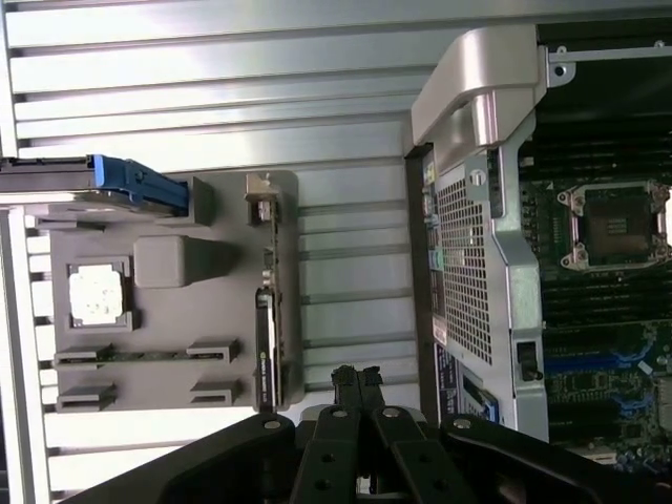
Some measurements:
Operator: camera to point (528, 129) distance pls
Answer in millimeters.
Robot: Around 219 millimeters.
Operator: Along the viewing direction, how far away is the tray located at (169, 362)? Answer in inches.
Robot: That's 13.4 inches.
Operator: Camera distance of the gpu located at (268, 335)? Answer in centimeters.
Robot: The camera is 29.1 centimeters from the gpu located at (268, 335).
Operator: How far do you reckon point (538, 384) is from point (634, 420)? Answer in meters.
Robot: That's roughly 0.237 meters.
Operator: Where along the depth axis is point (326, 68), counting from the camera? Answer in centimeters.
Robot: Its depth is about 36.8 centimeters.
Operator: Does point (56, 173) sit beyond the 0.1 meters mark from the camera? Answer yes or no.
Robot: Yes
